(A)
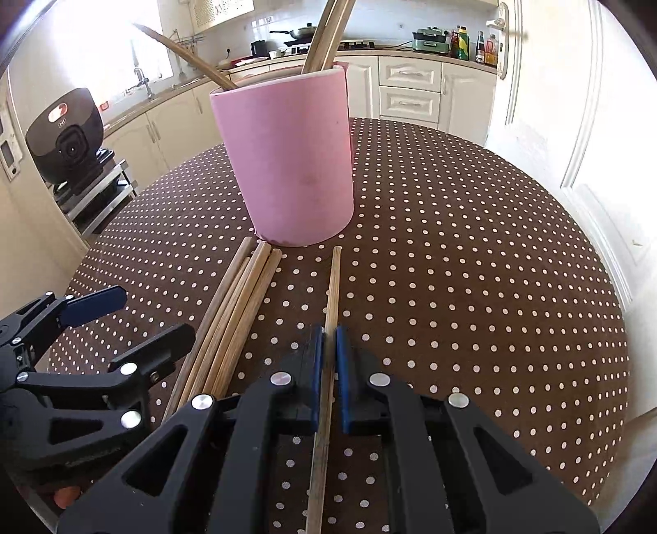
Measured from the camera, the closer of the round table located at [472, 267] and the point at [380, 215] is the round table located at [472, 267].
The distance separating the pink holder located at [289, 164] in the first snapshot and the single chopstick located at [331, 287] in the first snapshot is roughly 7.0 centimetres.
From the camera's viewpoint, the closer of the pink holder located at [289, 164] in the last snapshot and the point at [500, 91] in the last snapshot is the pink holder located at [289, 164] in the last snapshot.
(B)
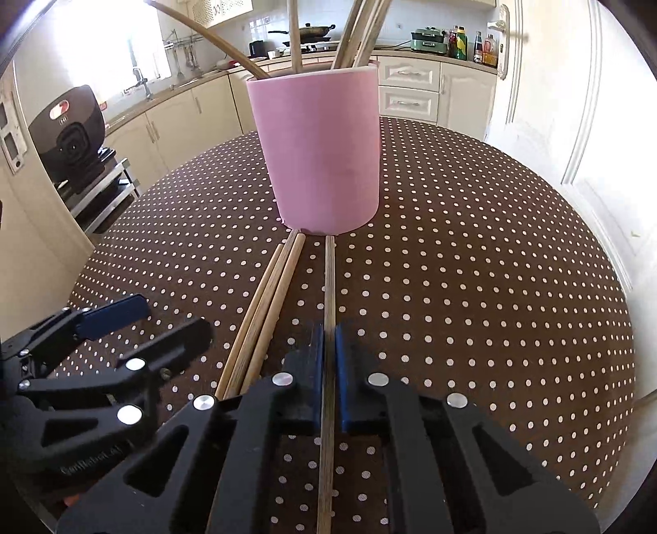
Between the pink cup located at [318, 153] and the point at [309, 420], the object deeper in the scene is the pink cup located at [318, 153].
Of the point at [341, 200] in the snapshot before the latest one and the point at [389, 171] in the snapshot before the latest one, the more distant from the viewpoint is the point at [389, 171] in the snapshot before the latest one.
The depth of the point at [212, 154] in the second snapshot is 30.8 centimetres.
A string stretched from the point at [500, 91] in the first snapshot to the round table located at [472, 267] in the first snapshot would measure 68.1 centimetres.
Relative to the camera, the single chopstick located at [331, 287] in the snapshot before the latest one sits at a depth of 13.9 centimetres.
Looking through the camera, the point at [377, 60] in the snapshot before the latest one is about 115.6 centimetres away.
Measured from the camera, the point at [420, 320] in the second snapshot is 12.9 centimetres away.
